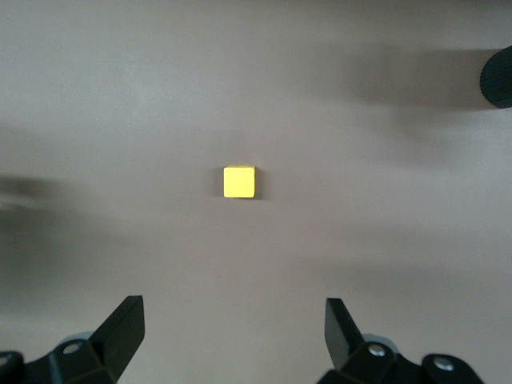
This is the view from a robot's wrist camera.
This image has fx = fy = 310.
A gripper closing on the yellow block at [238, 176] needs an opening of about 5.1 centimeters.
